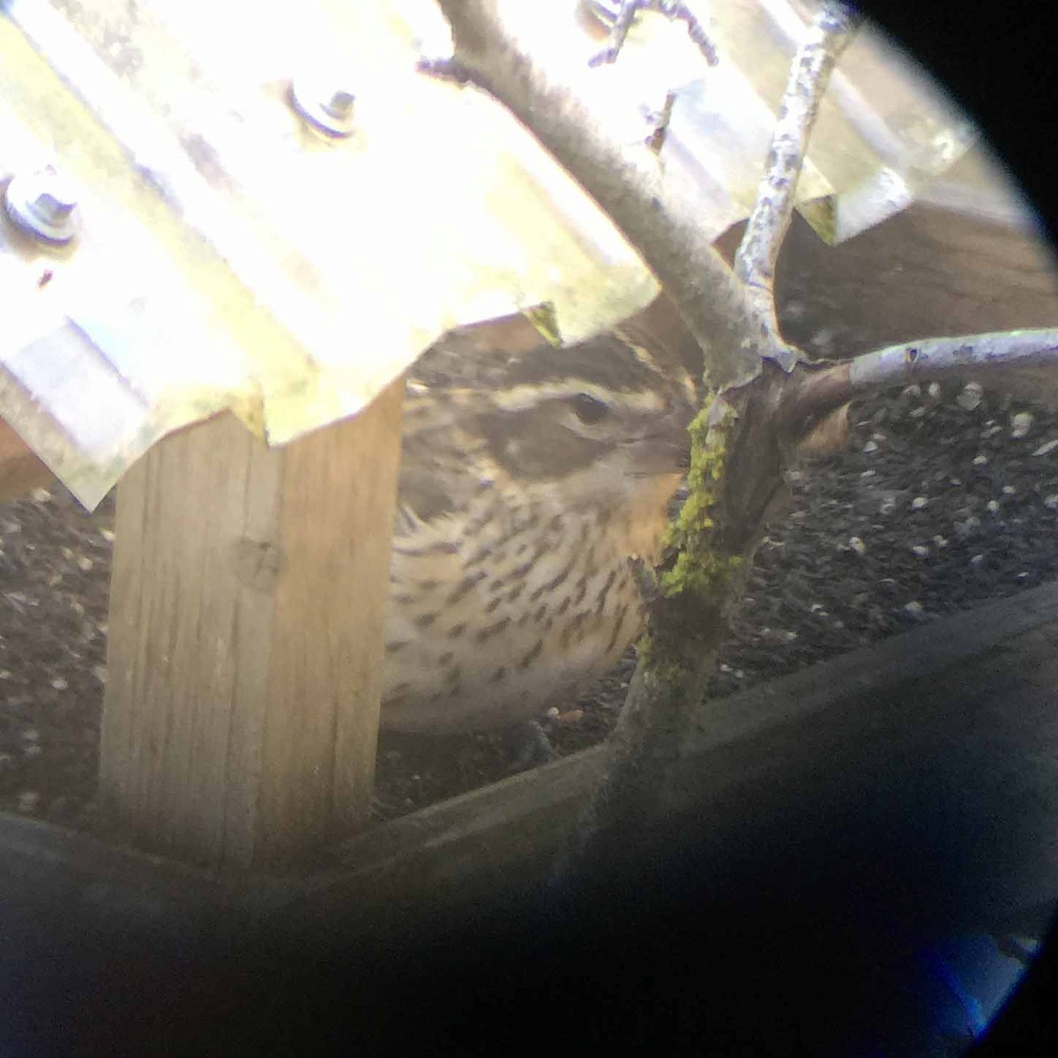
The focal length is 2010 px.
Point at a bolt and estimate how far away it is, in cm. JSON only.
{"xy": [324, 108], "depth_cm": 37.9}
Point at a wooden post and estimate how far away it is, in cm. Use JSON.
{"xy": [248, 638], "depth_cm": 39.1}
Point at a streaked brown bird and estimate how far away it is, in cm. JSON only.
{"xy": [528, 514], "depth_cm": 54.3}
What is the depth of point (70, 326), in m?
0.33
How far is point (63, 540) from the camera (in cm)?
52.0
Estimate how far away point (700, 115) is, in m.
0.48
